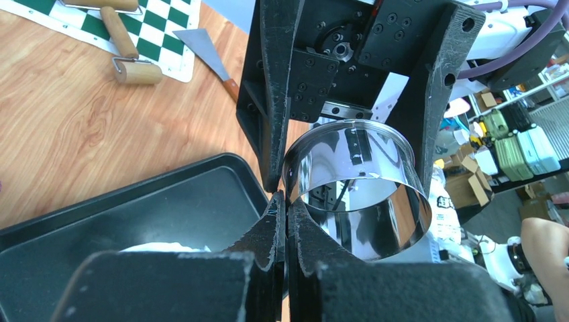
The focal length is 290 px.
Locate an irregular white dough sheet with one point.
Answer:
(154,247)

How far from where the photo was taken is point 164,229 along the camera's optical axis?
38.6 centimetres

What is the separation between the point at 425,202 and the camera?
0.130 metres

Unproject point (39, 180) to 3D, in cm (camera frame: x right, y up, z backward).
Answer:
(-28.1, -1.9, -32.3)

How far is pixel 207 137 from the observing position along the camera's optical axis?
19.24 inches

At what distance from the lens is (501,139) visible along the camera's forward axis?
144.37 inches

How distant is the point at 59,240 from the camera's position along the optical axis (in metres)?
0.311

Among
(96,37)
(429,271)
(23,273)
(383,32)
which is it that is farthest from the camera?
(96,37)

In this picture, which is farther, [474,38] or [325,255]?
[474,38]

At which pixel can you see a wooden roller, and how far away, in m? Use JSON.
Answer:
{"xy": [137, 70], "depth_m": 0.417}

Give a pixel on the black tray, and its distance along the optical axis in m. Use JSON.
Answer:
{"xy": [168, 201], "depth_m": 0.404}

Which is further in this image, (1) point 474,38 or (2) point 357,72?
(2) point 357,72

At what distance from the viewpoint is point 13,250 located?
28.7 cm

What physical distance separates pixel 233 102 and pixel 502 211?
5.371m

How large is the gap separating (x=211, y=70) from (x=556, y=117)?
4.508 m

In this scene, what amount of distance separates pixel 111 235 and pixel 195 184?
0.131 m

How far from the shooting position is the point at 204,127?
0.494 m

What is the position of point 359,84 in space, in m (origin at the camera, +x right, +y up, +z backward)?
(0.051, 0.059, -0.213)

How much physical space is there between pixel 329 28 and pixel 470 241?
1.030 m

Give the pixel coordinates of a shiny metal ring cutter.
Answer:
(362,194)

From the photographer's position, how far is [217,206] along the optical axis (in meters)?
0.449

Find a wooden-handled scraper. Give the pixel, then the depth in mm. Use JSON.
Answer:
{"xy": [208, 57], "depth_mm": 561}
